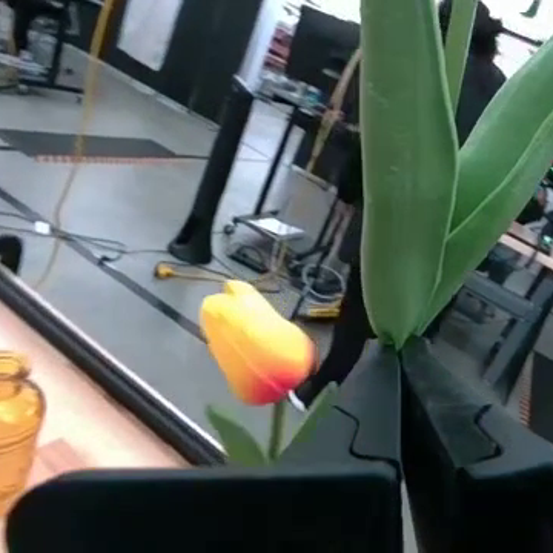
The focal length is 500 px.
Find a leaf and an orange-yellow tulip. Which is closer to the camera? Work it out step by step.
Leaf: pixel (407, 117), depth ≈ 9.4 cm
Orange-yellow tulip: pixel (264, 352), depth ≈ 16.9 cm
Compare the depths: 9.4 < 16.9
Closer: leaf
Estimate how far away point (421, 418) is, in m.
0.078
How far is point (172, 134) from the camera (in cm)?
526.5
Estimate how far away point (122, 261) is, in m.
2.644
